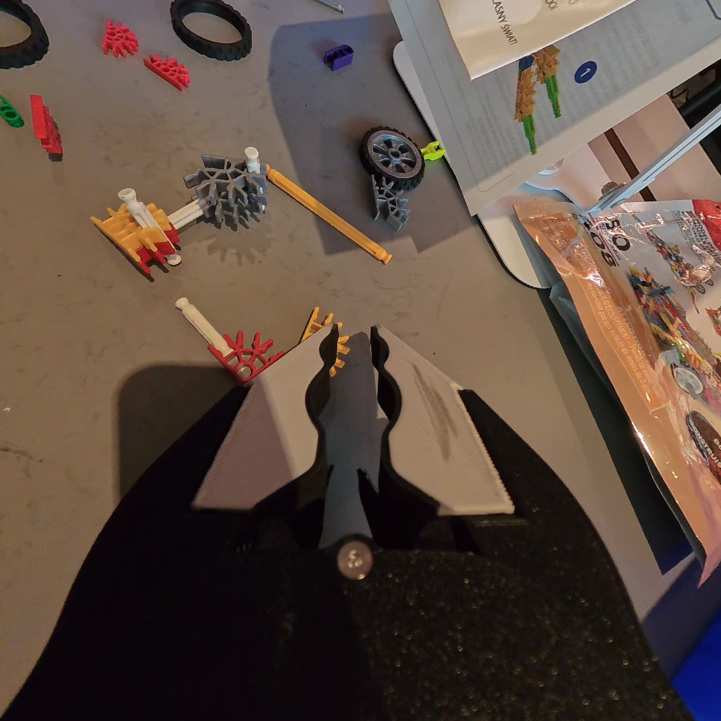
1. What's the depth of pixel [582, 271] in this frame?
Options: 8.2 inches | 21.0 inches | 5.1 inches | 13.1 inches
8.2 inches
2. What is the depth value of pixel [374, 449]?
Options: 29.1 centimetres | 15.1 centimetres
15.1 centimetres
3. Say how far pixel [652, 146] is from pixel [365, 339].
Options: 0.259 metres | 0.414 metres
0.414 metres
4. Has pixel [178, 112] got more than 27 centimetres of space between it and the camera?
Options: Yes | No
No
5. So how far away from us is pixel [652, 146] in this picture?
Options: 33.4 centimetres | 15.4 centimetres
33.4 centimetres
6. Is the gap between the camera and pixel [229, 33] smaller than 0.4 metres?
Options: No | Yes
Yes
